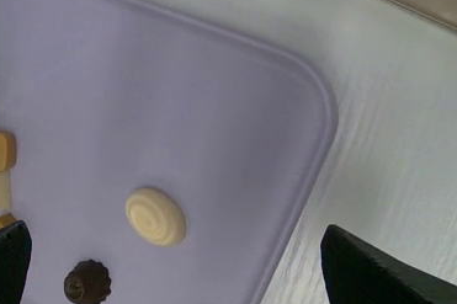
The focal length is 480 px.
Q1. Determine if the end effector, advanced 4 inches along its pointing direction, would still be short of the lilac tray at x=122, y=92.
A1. yes

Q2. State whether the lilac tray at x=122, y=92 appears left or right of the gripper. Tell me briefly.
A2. With respect to the fingers, the lilac tray at x=122, y=92 is located on the left.

